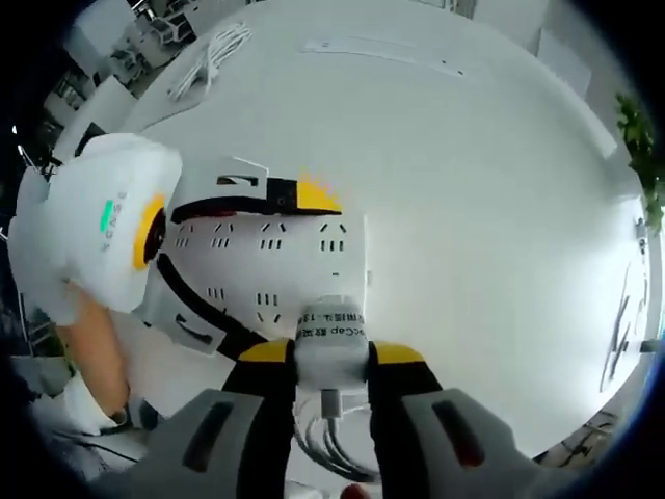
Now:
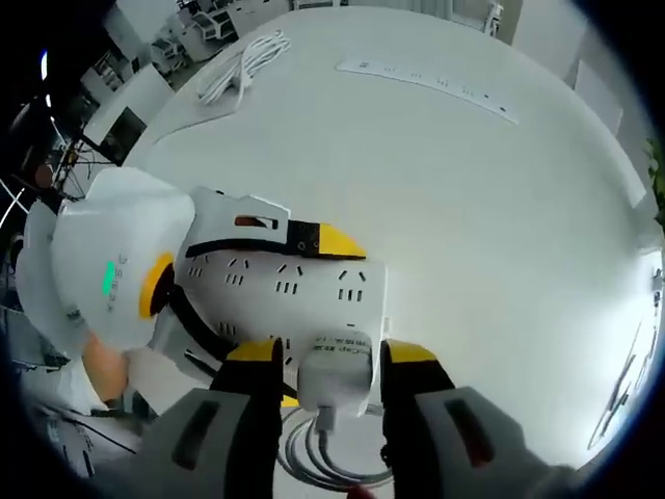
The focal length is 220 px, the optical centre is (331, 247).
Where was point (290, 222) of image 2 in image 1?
[269, 180]
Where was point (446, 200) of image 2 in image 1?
[415, 153]
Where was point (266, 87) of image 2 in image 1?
[233, 74]
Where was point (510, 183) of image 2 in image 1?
[476, 136]
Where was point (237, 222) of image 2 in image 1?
[219, 182]
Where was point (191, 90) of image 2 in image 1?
[159, 88]
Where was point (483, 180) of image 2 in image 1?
[449, 134]
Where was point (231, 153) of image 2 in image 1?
[205, 137]
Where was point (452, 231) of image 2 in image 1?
[424, 179]
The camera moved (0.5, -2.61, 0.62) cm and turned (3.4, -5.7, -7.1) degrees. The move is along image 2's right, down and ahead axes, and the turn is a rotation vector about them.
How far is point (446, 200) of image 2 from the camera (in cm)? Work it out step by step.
Same point in image 1: (415, 153)
Lens distortion: too large to triangulate
Depth ≈ 18.1 cm
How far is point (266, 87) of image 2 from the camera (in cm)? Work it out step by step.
Same point in image 1: (233, 74)
Lens distortion: too large to triangulate
Depth ≈ 26.6 cm
